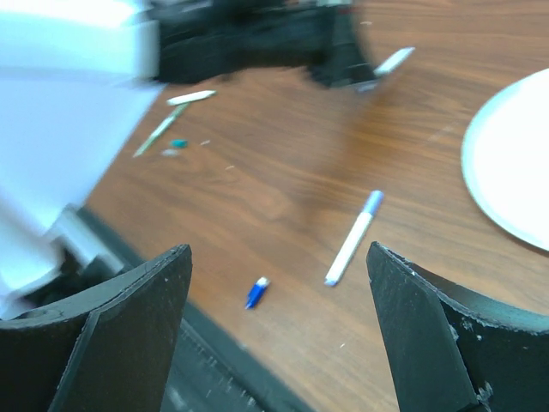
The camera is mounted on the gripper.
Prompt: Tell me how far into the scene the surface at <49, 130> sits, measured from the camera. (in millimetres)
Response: 628

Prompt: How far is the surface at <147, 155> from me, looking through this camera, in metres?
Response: 0.649

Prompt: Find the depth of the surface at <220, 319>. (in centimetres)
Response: 43.7

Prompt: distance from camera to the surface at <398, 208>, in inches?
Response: 15.1

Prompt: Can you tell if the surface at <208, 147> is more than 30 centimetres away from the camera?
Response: Yes

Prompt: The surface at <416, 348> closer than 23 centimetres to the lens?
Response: Yes

